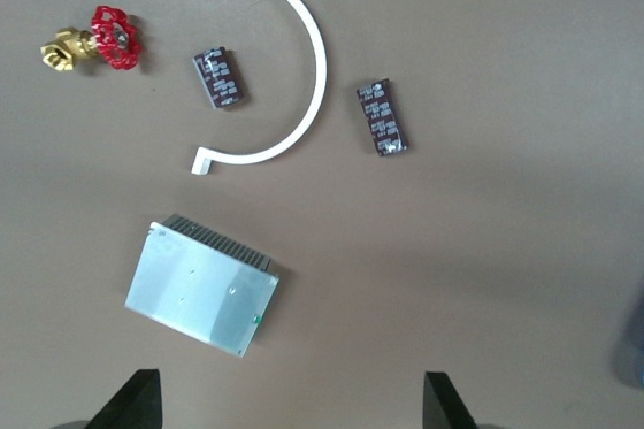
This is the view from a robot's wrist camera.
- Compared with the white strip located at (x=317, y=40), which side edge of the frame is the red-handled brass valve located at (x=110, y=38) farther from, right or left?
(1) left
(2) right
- 2
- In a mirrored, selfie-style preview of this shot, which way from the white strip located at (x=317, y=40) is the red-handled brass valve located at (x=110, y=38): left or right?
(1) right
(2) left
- 1
